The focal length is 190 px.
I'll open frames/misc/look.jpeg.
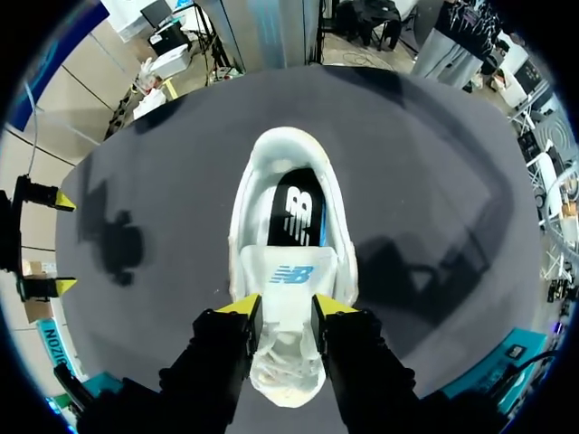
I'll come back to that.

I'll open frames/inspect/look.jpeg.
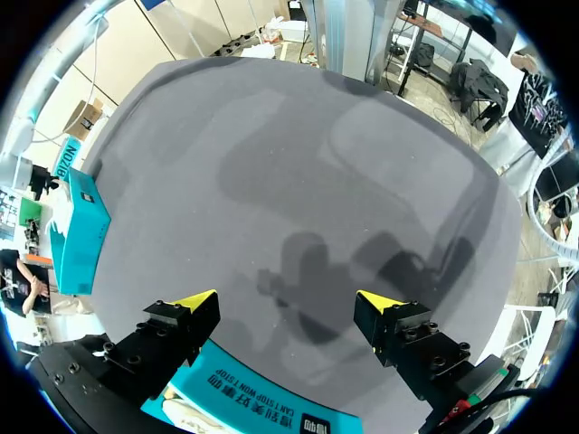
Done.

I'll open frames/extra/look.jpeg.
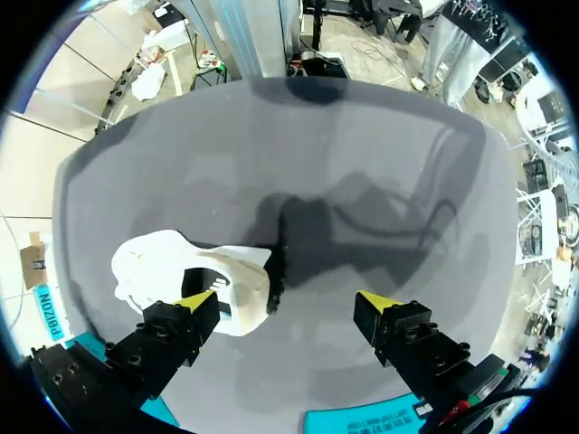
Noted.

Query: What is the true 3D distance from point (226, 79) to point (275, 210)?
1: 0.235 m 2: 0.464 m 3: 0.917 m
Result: 3
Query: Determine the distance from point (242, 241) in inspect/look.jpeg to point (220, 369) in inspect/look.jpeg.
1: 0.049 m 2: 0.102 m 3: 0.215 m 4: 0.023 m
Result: 3
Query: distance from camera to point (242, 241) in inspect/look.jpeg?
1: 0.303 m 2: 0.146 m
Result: 1
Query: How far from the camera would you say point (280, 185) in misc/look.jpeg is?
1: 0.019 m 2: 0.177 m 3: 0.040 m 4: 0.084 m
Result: 2
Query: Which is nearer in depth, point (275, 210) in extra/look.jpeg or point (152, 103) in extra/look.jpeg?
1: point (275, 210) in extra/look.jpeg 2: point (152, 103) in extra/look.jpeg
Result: 1
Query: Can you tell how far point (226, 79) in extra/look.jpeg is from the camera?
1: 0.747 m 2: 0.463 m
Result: 1
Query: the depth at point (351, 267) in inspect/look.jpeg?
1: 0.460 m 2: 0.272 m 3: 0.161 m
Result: 2
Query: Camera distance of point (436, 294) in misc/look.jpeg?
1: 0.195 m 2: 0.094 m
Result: 1
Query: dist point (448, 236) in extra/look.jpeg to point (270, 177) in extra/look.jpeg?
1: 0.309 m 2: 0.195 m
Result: 1
